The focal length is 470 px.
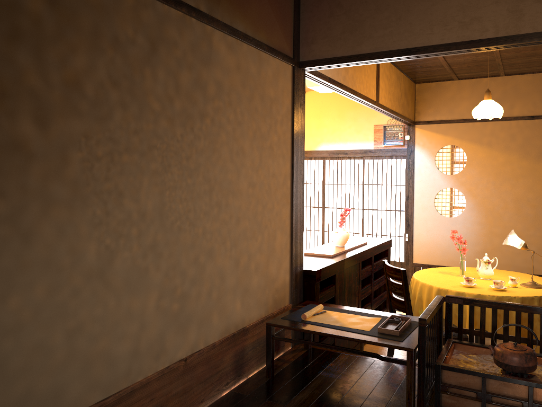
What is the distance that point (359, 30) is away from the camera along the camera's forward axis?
10.4ft

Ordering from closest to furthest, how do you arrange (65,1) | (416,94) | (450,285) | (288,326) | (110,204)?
(65,1)
(110,204)
(288,326)
(450,285)
(416,94)

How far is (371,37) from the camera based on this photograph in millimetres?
3125

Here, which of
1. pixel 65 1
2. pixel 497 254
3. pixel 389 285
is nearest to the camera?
pixel 65 1

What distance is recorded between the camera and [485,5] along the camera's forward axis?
2792 mm

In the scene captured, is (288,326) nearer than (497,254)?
Yes

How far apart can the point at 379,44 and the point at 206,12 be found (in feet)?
4.10

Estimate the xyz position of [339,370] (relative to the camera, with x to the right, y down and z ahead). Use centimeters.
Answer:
(43, 114, 296)

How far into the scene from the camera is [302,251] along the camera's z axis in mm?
3487

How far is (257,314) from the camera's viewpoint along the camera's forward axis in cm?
295

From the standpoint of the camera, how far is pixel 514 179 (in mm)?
6182

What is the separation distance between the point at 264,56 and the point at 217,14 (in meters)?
0.52

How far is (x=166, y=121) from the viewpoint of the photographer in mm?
2180

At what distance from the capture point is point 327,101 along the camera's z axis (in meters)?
7.43

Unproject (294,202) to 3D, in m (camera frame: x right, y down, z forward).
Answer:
(0.17, 0.09, 3.35)

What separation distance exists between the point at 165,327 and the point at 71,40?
131 cm

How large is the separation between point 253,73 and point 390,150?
14.8 ft

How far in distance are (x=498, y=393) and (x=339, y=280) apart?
1810mm

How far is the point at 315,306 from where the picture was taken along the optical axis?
319 centimetres

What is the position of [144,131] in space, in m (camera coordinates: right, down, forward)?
(-0.55, -0.25, 2.06)

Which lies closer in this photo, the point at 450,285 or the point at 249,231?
the point at 249,231

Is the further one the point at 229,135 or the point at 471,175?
the point at 471,175

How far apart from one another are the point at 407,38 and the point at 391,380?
213cm
